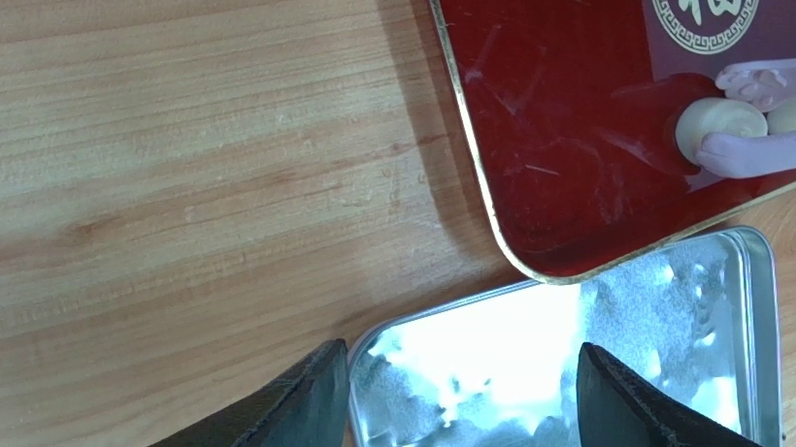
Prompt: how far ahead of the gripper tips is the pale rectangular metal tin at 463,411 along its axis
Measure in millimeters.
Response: ~29 mm

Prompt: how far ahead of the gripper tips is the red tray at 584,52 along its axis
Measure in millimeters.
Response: ~123 mm

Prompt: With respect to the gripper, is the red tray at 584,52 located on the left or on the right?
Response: Right

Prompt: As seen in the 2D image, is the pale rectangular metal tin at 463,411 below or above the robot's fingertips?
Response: Below

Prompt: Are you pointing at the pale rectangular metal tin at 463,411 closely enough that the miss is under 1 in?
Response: No

